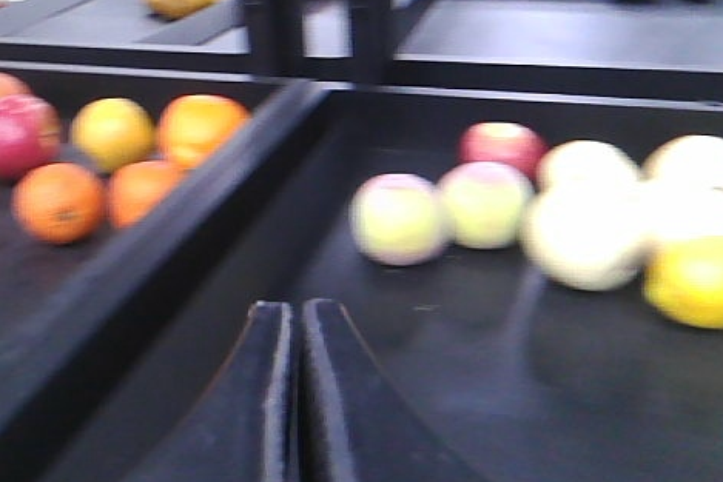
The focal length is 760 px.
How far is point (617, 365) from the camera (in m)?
0.53
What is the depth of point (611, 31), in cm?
124.5
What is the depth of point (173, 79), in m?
0.97
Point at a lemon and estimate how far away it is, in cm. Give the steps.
Pixel: (711, 281)
Endpoints: (712, 236), (712, 327)
Size in pixels = 327 - 236 = 91 px
Physical size ~ 6.5 cm
Depth = focal length * physical size / size in pixels = 760 * 6.5 / 91 = 54.3 cm
